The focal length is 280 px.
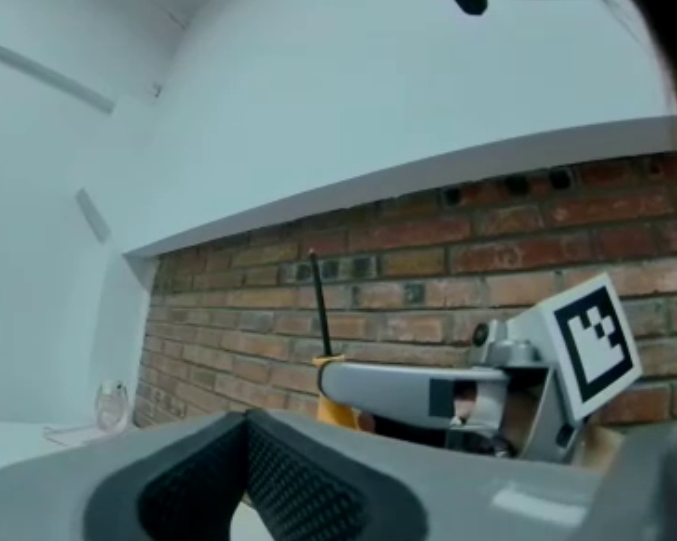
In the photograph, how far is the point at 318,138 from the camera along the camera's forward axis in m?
0.527

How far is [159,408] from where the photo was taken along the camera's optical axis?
74.6 cm

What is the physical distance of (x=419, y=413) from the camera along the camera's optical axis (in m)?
0.145

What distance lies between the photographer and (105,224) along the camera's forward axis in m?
0.825

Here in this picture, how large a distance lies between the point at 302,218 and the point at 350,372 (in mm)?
568

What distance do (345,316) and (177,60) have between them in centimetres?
175.3

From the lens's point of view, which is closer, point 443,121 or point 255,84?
point 443,121

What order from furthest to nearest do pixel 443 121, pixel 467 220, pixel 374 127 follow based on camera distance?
pixel 467 220, pixel 374 127, pixel 443 121

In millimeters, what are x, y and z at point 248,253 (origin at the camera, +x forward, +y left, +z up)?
(747, 245, 48)

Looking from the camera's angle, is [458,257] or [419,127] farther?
[458,257]

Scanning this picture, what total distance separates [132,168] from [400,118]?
110.1cm

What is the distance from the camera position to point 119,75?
95.4cm

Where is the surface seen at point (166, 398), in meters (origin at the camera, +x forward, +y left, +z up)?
(0.744, 0.538, -0.431)

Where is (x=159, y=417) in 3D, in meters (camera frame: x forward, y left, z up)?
(0.735, 0.570, -0.505)

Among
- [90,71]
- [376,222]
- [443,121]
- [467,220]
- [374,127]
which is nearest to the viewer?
[443,121]

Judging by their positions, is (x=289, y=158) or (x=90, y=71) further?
(x=90, y=71)

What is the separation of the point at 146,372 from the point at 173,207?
0.638m

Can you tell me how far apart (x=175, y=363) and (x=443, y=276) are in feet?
2.621

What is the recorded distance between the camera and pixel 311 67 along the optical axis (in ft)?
1.988

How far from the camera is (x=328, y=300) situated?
1.956 ft

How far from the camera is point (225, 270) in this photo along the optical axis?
30.50 inches

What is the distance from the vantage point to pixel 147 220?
2.650ft

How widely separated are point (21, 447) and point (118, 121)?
1.296 m
